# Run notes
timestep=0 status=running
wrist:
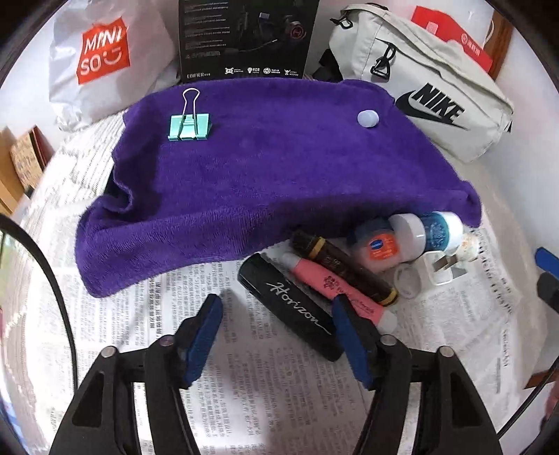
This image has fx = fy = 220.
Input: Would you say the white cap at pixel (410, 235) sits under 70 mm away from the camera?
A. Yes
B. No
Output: B.
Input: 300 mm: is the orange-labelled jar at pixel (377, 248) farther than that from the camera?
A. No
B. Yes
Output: A.
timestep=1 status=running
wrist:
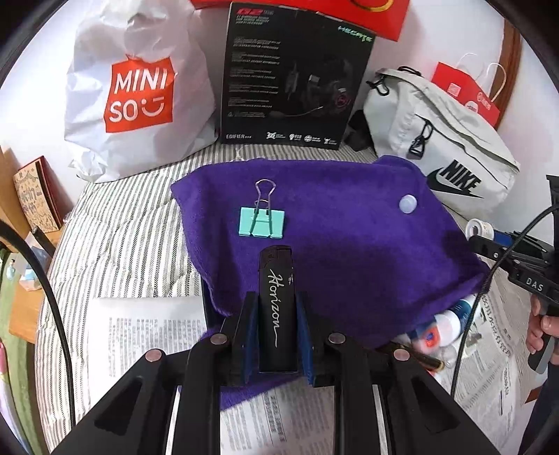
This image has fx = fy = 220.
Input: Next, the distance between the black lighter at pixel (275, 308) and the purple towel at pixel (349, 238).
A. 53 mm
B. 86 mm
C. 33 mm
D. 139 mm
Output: D.
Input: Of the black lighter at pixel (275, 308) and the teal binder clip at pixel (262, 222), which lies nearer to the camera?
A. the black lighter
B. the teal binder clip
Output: A.
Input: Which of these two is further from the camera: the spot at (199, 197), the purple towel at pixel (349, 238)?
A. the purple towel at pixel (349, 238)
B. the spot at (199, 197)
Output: A.
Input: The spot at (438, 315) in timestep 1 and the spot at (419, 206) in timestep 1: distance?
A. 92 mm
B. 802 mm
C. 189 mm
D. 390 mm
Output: C.
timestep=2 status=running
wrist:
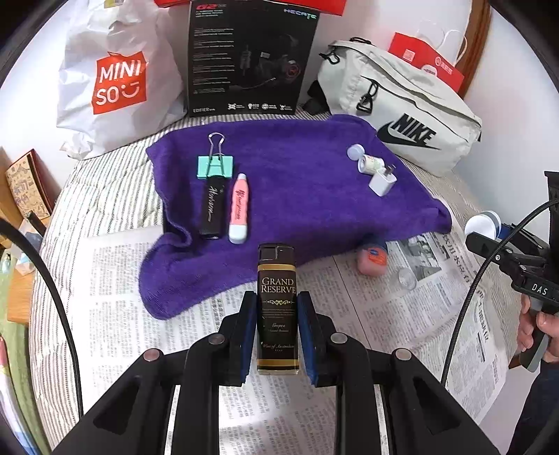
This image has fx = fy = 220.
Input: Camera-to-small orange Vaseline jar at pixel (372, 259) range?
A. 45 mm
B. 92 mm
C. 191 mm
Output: C.
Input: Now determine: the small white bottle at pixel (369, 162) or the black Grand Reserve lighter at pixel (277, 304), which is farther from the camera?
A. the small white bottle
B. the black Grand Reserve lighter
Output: A.
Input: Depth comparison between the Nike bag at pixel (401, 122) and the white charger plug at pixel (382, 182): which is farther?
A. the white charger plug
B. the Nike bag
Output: B.
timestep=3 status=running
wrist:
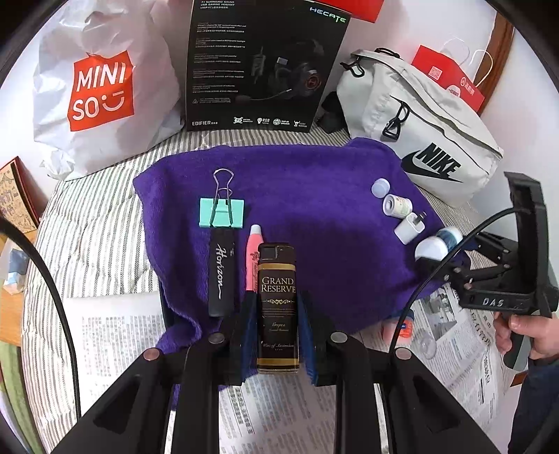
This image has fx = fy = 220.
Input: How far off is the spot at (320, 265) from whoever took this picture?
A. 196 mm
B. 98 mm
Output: A.
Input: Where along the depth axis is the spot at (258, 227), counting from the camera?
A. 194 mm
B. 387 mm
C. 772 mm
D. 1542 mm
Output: A.
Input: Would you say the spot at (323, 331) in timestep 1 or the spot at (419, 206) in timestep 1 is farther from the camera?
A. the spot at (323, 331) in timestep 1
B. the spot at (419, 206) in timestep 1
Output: B.
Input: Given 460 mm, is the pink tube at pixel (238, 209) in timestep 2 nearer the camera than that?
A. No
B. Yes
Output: B.
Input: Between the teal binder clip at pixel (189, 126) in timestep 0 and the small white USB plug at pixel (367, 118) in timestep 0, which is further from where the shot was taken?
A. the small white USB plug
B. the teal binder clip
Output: A.
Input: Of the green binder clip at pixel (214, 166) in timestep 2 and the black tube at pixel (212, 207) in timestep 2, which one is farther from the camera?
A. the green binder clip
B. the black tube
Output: A.
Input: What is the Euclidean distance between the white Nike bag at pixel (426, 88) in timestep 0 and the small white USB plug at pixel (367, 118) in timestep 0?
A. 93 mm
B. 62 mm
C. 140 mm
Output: C.
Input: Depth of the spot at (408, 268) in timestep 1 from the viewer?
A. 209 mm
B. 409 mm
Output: A.
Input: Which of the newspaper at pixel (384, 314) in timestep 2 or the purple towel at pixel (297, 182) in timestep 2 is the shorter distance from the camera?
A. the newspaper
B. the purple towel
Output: A.
